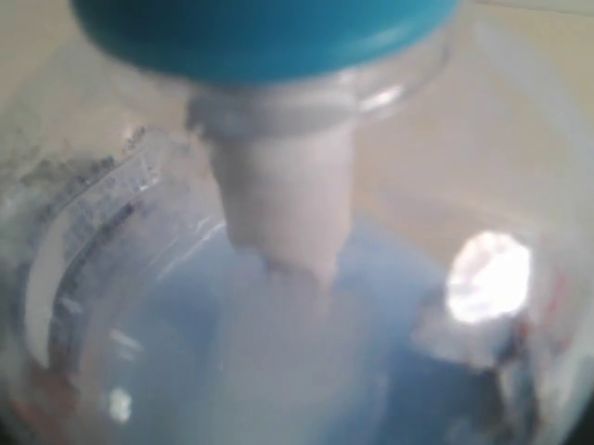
Work out how far the surface at (x=484, y=19) is from the camera's viewpoint. In centimetres, please.
38.7 cm
Not the pixel distance, the real one: how far is the surface at (x=520, y=49) from the surface at (x=583, y=37), in centimetres?
5.4 cm
is the surface at (x=583, y=37) further away than 20 cm from cam
yes
Tell me if the surface at (x=506, y=57) is nearer to the camera than 20 cm.
no
Depth of the surface at (x=519, y=76) from the viewer, in centimetres?
35.3 cm
Tell me how far into the scene the surface at (x=386, y=128) sits, measured from the camera. In centimetres, please.
32.5 cm
How far into the scene is the surface at (x=520, y=49), counting from the camera, in centimetres?
36.2 cm
Give the depth of the surface at (x=587, y=91) relative to the camera. In centimetres, please.
33.0 cm
